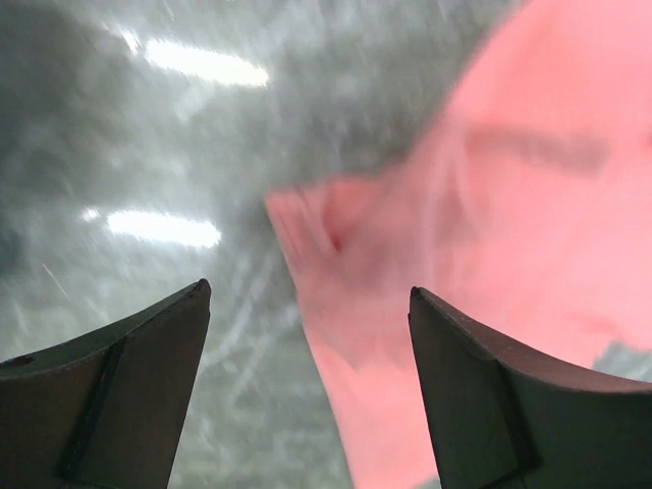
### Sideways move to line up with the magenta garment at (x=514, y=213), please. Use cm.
Right 12.0 centimeters

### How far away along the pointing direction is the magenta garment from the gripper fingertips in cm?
8.9 centimeters

